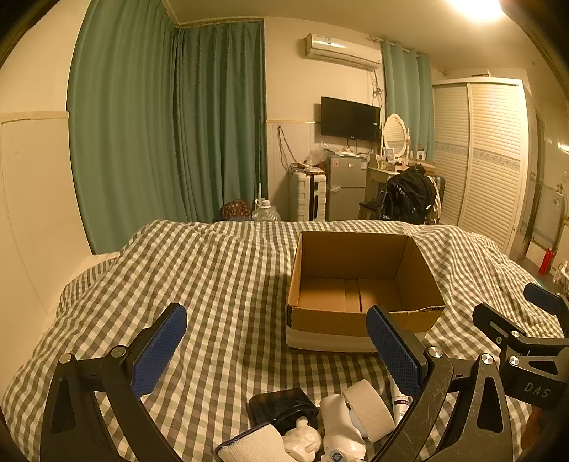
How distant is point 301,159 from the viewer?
85.78 inches

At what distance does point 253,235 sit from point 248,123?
6.401 ft

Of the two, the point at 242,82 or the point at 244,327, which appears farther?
the point at 242,82

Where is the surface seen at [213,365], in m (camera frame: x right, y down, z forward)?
(-0.085, 0.166, 0.255)

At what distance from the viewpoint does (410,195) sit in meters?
1.26

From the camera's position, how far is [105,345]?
17.8 centimetres

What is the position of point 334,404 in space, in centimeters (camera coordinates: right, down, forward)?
(7.0, 19.4, 20.4)

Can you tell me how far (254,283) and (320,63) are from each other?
2494 mm

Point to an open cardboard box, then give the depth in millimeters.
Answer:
[362,280], 423 millimeters

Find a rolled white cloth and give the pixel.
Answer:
[256,444]

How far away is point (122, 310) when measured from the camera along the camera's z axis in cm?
22.9

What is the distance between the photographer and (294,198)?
2.06 m

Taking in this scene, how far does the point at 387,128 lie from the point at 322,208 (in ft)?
4.44

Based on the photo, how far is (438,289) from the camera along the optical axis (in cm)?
24.1

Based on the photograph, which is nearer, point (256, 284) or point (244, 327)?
point (244, 327)

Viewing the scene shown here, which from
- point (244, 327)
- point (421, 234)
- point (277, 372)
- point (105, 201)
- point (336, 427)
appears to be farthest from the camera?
point (105, 201)

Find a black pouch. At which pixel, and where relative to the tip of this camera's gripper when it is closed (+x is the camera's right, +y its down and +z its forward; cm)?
(280, 408), offset (0.5, 14.4, 5.7)

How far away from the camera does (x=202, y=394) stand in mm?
200

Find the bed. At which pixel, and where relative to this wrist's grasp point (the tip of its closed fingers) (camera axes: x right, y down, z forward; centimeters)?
[221,269], offset (-10.6, 1.6, 27.8)

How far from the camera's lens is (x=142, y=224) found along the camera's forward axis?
1.17 meters

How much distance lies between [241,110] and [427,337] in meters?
2.36
